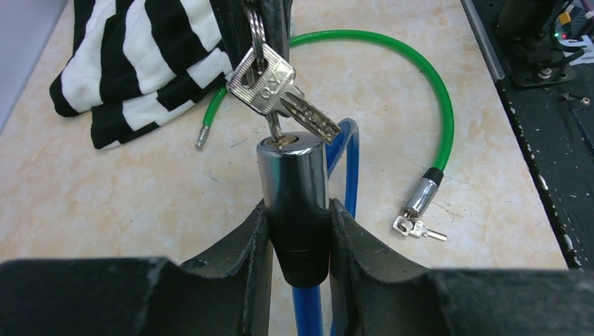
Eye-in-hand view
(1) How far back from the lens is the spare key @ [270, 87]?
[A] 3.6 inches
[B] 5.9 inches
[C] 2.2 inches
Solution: A
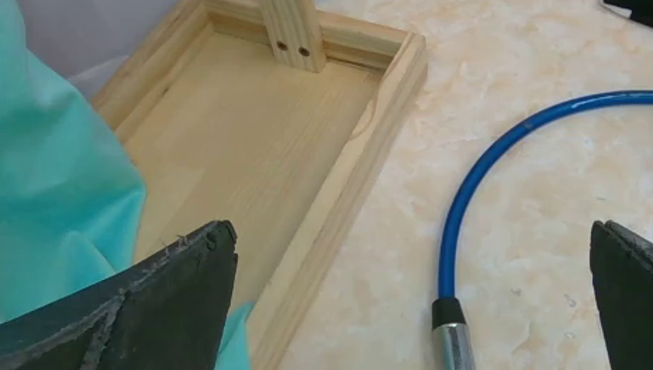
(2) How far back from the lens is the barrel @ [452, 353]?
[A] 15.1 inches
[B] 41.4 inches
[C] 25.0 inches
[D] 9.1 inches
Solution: A
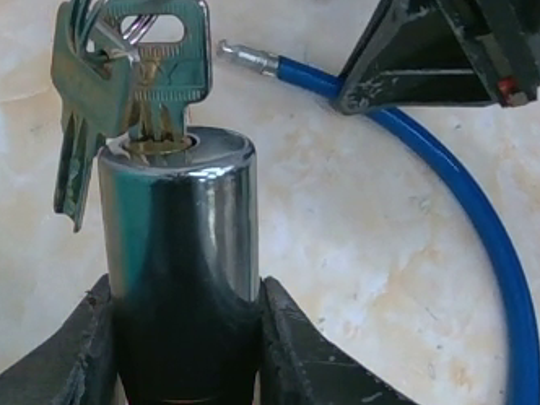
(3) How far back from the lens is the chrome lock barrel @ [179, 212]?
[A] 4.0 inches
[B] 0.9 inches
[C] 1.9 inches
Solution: A
